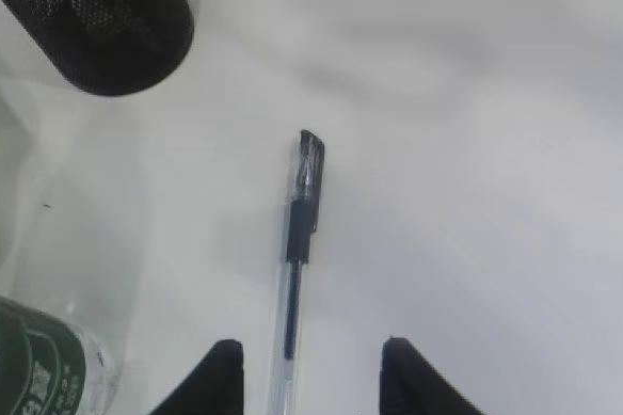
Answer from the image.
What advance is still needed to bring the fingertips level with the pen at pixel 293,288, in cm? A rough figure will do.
Roughly 11 cm
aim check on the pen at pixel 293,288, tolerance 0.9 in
No
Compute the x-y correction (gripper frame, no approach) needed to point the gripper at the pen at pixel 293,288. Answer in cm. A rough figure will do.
Left 1 cm / down 3 cm
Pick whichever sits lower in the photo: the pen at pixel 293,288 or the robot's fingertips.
The robot's fingertips
